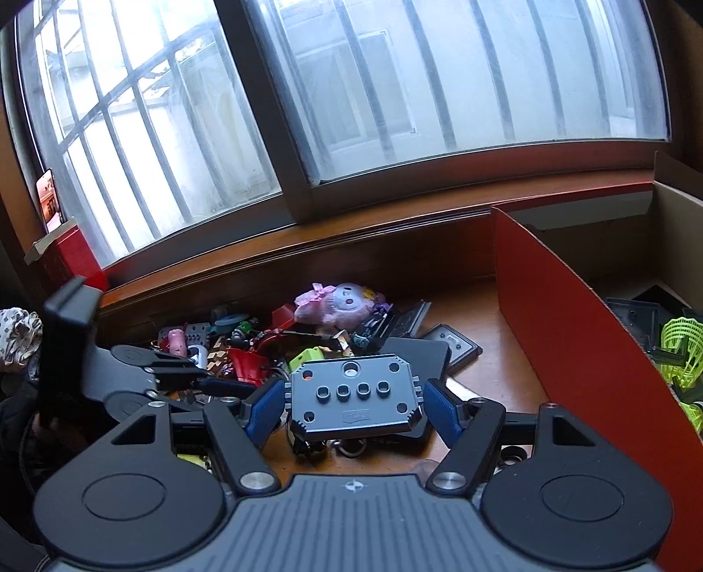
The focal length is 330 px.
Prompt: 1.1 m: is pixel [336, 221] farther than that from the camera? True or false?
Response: False

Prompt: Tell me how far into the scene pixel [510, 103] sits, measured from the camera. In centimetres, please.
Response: 46.3

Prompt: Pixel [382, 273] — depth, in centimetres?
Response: 41.2

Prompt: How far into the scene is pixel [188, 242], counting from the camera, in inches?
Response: 22.8

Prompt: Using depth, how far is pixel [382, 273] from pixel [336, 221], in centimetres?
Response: 10.2

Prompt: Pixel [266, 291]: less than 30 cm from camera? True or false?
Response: False

